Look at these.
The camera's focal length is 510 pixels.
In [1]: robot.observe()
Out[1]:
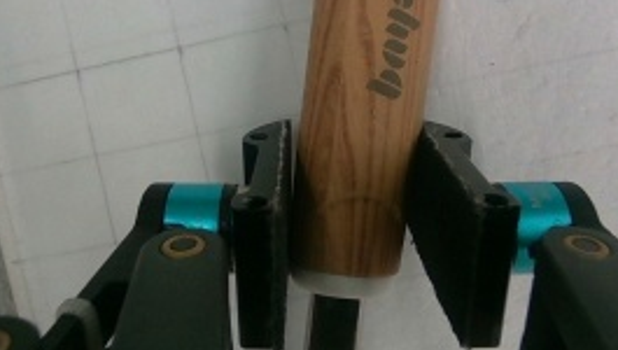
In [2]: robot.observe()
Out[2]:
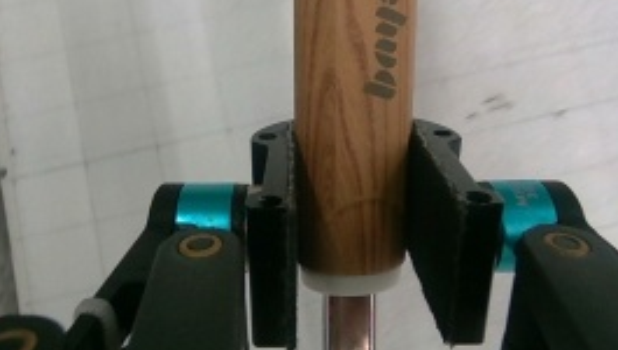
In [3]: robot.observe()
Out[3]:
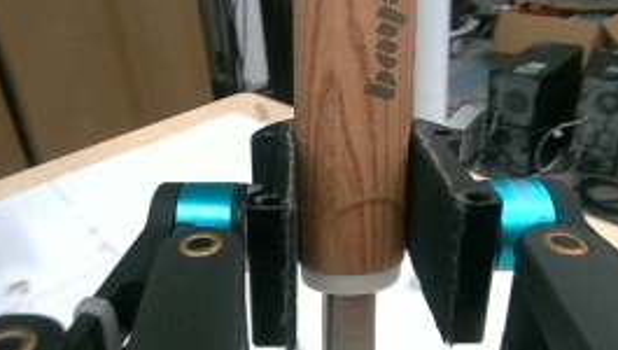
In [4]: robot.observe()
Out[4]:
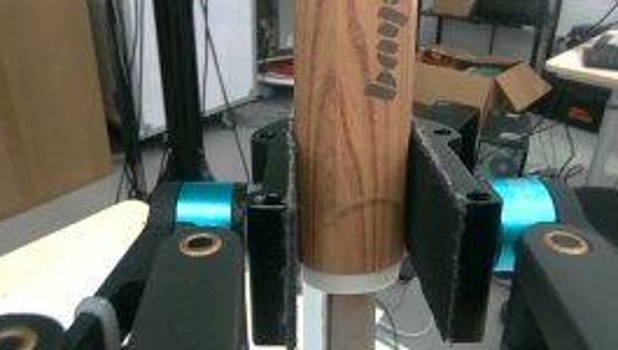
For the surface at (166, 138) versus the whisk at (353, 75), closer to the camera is the whisk at (353, 75).
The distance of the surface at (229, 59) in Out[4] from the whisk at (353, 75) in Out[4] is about 2596 millimetres.
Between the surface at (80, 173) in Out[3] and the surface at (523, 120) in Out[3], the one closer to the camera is the surface at (80, 173) in Out[3].
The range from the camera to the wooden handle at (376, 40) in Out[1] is 82 millimetres.
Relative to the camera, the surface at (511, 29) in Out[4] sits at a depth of 2724 millimetres.
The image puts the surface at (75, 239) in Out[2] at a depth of 158 millimetres.
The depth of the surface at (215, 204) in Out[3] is 82 millimetres.
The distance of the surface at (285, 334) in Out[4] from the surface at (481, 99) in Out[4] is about 2383 millimetres.
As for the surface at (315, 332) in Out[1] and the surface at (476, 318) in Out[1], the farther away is the surface at (315, 332) in Out[1].
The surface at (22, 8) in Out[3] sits 1616 millimetres from the camera.
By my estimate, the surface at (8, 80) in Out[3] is 1710 millimetres from the camera.
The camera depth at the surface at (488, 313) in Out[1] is 72 millimetres.
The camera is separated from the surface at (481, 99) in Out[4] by 2300 millimetres.
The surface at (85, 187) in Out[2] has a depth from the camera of 160 millimetres.
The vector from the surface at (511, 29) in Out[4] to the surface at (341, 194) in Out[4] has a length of 2959 millimetres.
